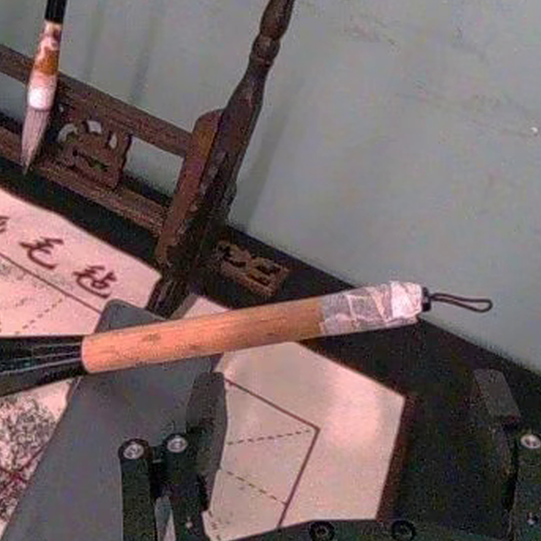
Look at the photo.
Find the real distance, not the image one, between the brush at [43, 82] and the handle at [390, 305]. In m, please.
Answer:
0.210
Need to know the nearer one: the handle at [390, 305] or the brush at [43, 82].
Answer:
handle
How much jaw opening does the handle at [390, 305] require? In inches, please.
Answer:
0.5
